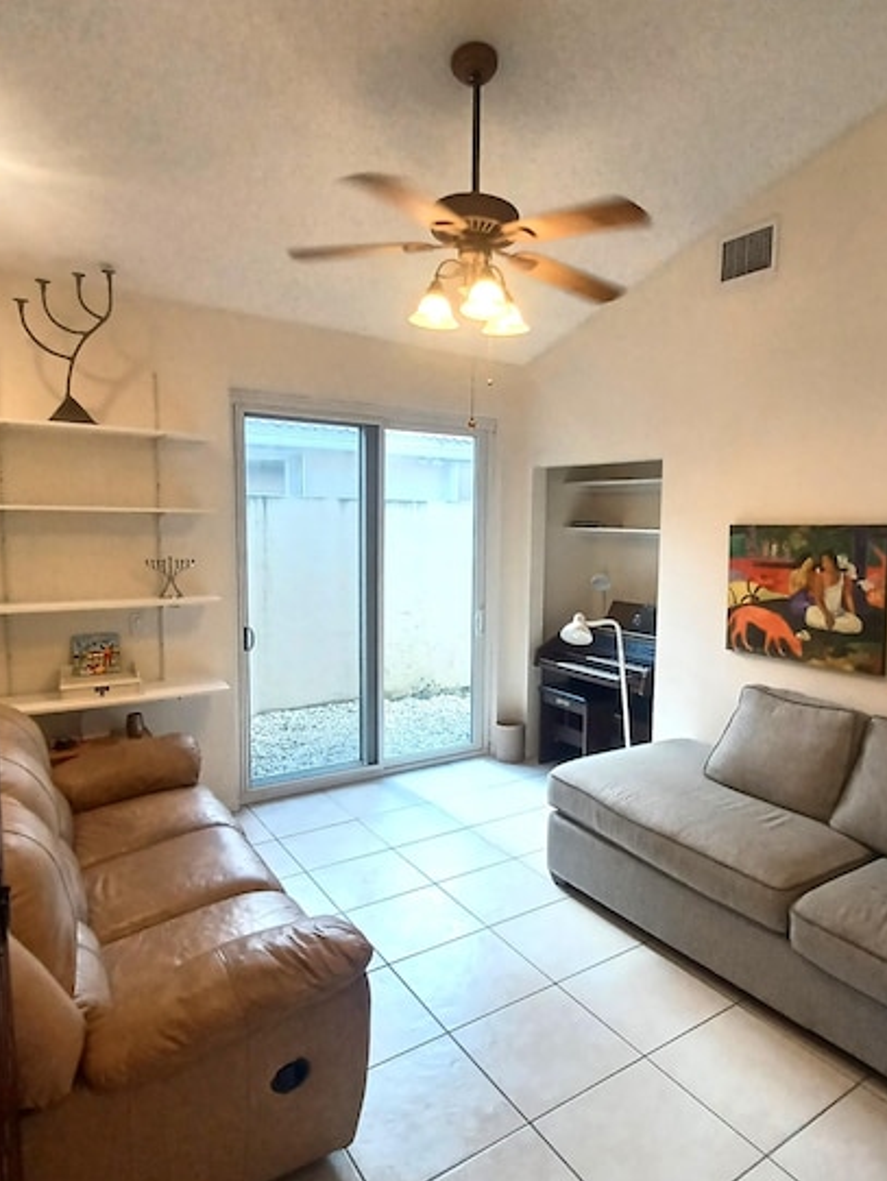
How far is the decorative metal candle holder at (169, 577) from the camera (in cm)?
376.4
